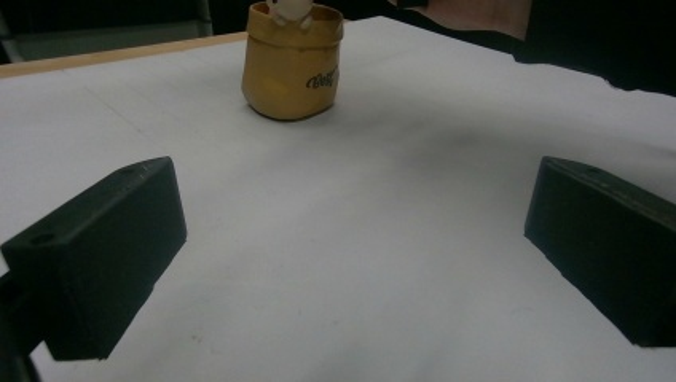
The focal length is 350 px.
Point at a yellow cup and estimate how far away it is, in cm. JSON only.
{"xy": [292, 67], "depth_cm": 26.2}
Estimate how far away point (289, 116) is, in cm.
28.5
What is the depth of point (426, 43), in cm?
53.9
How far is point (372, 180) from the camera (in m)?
0.237
